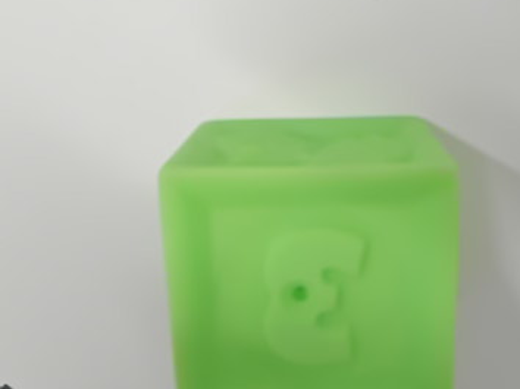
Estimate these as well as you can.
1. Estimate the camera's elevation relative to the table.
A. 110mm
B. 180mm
B.
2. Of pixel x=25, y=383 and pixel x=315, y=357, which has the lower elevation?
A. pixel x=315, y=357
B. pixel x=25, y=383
B.
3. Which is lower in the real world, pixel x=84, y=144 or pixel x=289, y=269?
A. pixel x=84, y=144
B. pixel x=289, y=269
A.
